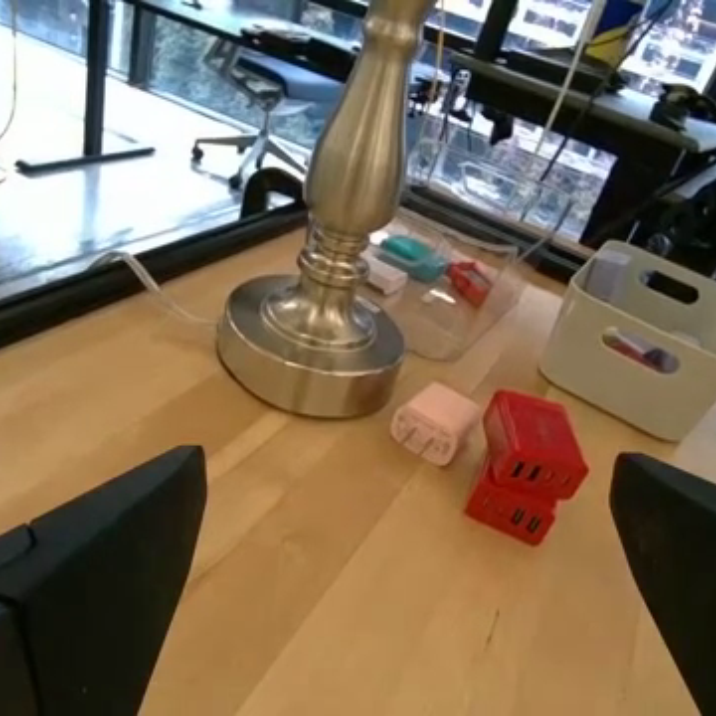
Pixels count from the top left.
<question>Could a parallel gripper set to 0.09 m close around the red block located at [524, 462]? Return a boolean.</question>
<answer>true</answer>
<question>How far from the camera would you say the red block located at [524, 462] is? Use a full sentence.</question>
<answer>The distance from the camera to the red block located at [524, 462] is 0.343 m.</answer>
